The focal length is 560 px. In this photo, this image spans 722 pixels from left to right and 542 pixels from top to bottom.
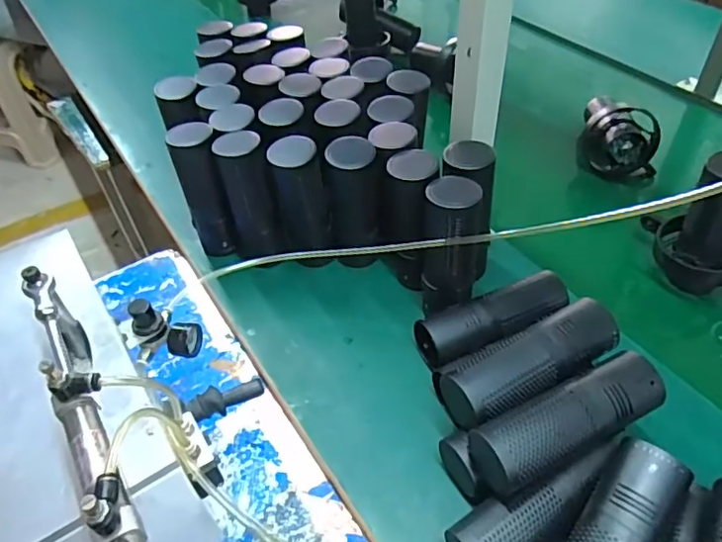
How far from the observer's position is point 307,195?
63.2cm

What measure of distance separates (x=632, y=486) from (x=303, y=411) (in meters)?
0.304

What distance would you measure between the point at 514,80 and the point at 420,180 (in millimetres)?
634

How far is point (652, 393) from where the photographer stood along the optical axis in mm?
460

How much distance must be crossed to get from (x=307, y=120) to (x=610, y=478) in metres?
0.474

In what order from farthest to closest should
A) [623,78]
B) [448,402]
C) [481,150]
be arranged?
[623,78]
[481,150]
[448,402]

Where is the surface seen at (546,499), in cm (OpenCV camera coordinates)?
(14.9, 18.4, 44.7)

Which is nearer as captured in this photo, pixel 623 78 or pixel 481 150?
pixel 481 150

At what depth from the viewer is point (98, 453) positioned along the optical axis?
1.093 ft

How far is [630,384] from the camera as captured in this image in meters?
0.455

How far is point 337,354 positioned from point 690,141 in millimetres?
765

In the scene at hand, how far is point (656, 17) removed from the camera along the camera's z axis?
47.97 inches

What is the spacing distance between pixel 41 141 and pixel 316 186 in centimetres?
194.8

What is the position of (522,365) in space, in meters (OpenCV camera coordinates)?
(0.140, 0.082, 0.483)

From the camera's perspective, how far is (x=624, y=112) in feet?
2.553

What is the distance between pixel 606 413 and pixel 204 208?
1.622 feet

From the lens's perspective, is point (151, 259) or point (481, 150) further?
point (151, 259)

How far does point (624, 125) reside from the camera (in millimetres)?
770

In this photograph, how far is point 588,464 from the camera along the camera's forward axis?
1.502ft

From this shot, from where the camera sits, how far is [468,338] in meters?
0.560

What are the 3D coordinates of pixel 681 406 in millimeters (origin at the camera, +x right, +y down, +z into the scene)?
(320, 134, 555)

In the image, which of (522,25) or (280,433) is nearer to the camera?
(280,433)

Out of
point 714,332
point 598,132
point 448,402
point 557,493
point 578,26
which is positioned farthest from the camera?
point 578,26
